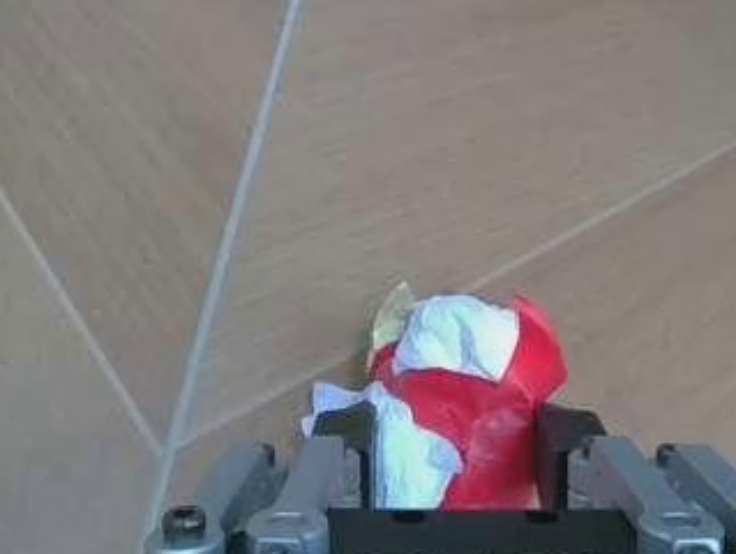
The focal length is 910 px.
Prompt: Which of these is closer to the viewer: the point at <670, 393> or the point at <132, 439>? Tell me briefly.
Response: The point at <132, 439> is closest.

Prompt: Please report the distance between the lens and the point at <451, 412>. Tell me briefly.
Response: I'd estimate 20.7 cm.

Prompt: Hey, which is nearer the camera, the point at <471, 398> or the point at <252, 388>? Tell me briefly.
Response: It's the point at <471, 398>.

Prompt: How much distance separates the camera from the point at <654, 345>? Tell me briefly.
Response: It's roughly 31.6 cm from the lens.

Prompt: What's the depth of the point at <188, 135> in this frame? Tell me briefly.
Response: The depth is 29.4 cm.

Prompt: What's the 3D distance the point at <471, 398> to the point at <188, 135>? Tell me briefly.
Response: It comes to 14.0 cm.

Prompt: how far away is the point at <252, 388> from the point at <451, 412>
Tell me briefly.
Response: Best guess: 6.8 cm.

